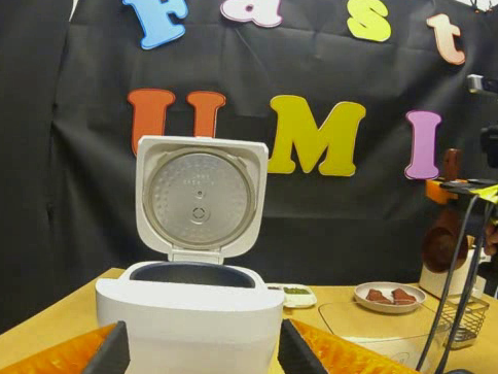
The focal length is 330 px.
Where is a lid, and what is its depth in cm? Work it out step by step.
Location: (202, 174)
Opposite edges: (136, 195), (262, 203)
Span in pixels = sqrt((262 - 136)**2 + (203 - 195)**2) = 126 px
Real span ~ 22.7 cm
Distance from the camera = focal length * real span / span in pixels = 330 * 22.7 / 126 = 59.5 cm
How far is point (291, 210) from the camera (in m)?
1.11
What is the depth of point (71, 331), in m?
0.50
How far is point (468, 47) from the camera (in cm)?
105.0
